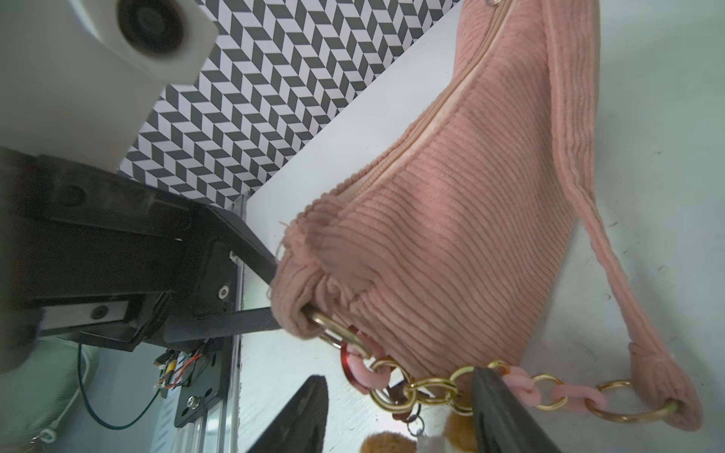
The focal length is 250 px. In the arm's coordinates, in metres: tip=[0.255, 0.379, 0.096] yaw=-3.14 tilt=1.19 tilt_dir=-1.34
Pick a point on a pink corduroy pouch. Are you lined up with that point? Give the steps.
Pink corduroy pouch: at (424, 253)
Spot straight below the gripper: (388, 380)
Gap right in the image ~ 0.024 m
Gap up in the image ~ 0.036 m
Image right, in the arm's axes = (cos(yaw), sin(yaw)) = (cos(-3.14), sin(-3.14)) = (-1.000, -0.002)
Image up, in the arm's axes = (-sin(yaw), cos(yaw)) = (0.002, -1.000)
Move = gap right * image right + gap up * image up = 0.024 * (-1.000, -0.002) + 0.036 * (0.002, -1.000) = (-0.024, -0.036) m
Goal = tip + move = (0.255, 0.379) + (-0.024, -0.036) = (0.231, 0.343) m
Length of the move = sqrt((-0.024)**2 + (-0.036)**2) = 0.043 m
Lined up (within 0.02 m)? 0.043 >= 0.02, so no
